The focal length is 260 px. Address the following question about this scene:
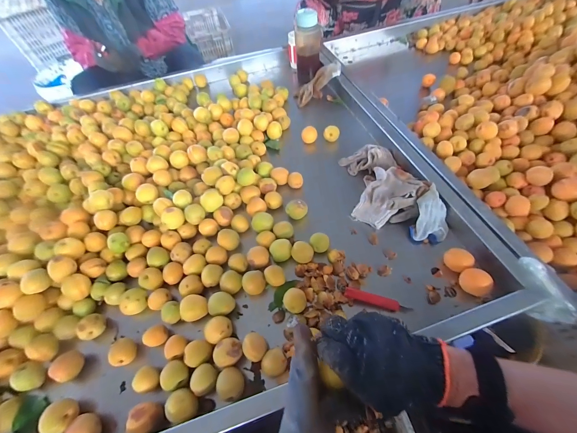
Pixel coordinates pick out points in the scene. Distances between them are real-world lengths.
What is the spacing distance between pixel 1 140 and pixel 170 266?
0.834m

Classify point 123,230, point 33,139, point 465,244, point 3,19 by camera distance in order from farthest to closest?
point 3,19 > point 33,139 > point 123,230 > point 465,244

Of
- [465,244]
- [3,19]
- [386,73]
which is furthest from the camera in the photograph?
[3,19]

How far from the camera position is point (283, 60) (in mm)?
1080

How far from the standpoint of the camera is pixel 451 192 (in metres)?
0.546

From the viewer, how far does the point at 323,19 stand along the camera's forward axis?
134.3 cm

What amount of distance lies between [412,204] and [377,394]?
0.387 meters

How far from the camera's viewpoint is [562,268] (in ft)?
1.530

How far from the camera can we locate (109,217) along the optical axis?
22.21 inches

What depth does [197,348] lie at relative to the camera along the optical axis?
16.60 inches

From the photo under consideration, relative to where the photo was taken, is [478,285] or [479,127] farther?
[479,127]

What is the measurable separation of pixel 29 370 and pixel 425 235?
0.744m

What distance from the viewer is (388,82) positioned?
1.138 m

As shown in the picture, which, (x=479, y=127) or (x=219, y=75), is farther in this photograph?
(x=219, y=75)

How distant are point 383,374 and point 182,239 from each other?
465 millimetres

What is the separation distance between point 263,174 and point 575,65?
94.8 centimetres

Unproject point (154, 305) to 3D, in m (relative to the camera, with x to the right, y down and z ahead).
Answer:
(-0.248, 0.165, 0.478)

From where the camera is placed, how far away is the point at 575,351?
0.604m

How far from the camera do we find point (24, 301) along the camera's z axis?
1.543ft

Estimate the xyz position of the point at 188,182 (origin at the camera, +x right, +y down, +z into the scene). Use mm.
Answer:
(-249, -83, 644)

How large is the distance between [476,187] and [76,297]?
32.77 inches

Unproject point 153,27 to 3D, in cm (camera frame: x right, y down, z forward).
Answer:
(-54.9, -76.6, 105.3)
